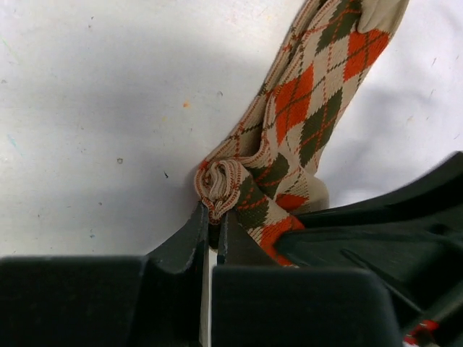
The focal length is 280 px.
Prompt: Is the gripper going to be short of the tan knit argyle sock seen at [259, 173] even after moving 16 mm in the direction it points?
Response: Yes

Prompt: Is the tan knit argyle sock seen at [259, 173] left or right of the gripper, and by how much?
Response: 23 mm right

